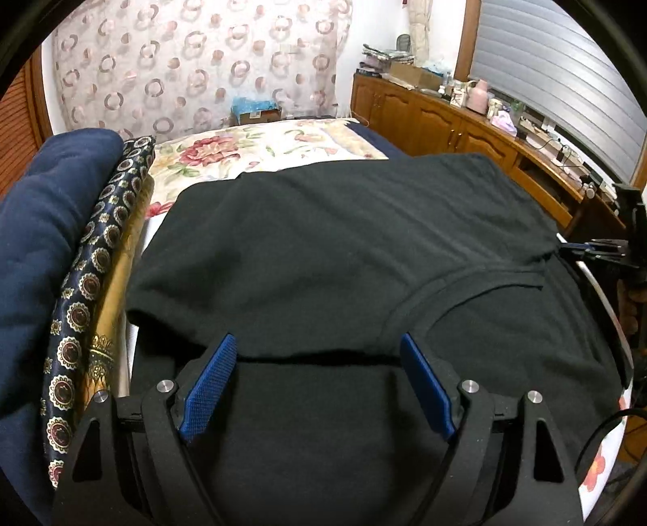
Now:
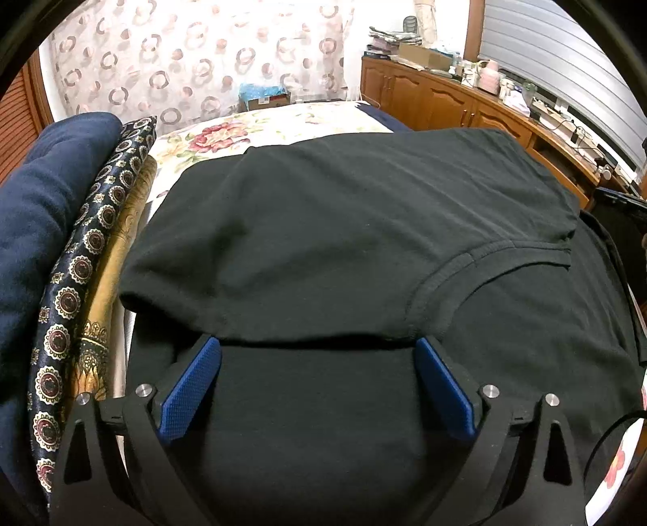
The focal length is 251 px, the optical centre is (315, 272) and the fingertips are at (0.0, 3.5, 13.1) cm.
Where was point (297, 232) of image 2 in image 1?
[288, 259]
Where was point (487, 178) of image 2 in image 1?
[466, 205]
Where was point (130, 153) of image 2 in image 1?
[131, 173]
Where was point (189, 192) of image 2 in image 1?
[187, 215]
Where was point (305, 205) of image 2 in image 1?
[296, 234]
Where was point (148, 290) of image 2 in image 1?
[152, 307]
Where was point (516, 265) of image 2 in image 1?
[489, 288]
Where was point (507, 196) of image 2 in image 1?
[484, 221]
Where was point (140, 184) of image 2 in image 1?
[140, 203]
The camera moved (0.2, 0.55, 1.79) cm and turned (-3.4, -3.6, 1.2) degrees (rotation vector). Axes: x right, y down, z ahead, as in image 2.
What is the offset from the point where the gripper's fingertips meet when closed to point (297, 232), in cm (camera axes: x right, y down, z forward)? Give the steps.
Same point in image 1: (288, 259)
Lens distortion: small
Without the rotation = (288, 259) rotated by (3.4, 3.6, -1.2) degrees = (303, 245)
Disparity in y = 245 - 232 = 13 px
Pixels from centre = 245 - 272 = -27 px
Depth = (focal length * move down - pixels from centre * move ahead) / disparity = (251 * 0.55 - (-27) * 1.79) / 13 = (138.05 - (-48.33)) / 13 = 186.38 / 13 = 14.3 cm
Right of the camera = (x - centre x) * depth / focal length = (297 - 315) * 14.3 / 251 = -1.0 cm
Down from the camera = (y - centre y) * depth / focal length = (232 - 272) * 14.3 / 251 = -2.3 cm
Offset = (right, down, depth) - fingertips = (-1.0, -2.3, 14.3) - (0.0, 3.5, 13.1) = (-1.0, -5.8, 1.2) cm
Would closing now pinch that exact spot? no
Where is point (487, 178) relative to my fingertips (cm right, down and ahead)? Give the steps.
Same point in image 1: (466, 205)
Lens distortion: too large to triangulate
Depth by eye ~ 19.5 cm
Right of the camera ~ 17.3 cm
Down from the camera ~ -9.4 cm
Offset = (right, down, depth) - fingertips = (17.3, -9.4, 19.5) - (0.0, 3.5, 13.1) = (17.3, -12.9, 6.4) cm
Would closing now pinch that exact spot? no
